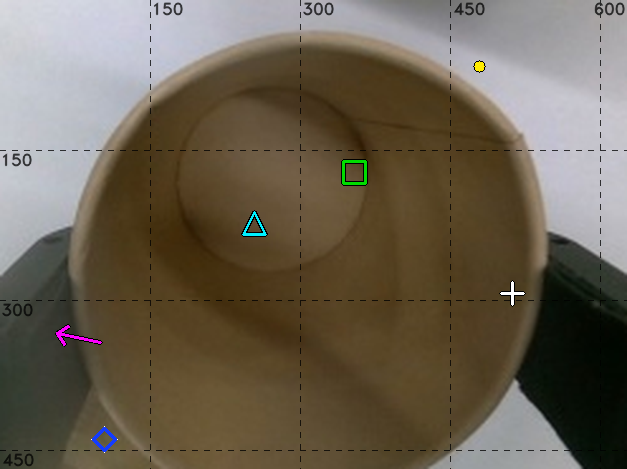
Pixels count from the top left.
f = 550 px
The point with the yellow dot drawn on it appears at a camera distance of 22 centimeters.
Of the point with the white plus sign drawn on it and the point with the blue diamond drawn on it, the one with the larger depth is the point with the blue diamond drawn on it.
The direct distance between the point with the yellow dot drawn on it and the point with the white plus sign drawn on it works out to 16 centimeters.
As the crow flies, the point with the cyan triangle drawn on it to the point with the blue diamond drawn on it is 29 centimeters.
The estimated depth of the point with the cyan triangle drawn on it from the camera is 15 centimeters.
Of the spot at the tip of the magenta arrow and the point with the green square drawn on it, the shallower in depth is the spot at the tip of the magenta arrow.
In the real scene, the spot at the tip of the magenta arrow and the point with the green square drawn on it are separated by 10 centimeters, point to point.
